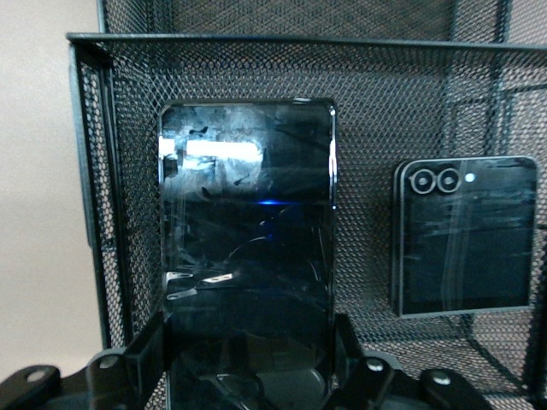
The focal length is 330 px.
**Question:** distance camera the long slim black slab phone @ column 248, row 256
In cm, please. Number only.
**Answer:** 13.3

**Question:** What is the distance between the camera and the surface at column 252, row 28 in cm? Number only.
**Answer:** 27.2

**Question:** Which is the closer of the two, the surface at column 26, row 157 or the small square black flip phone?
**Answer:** small square black flip phone

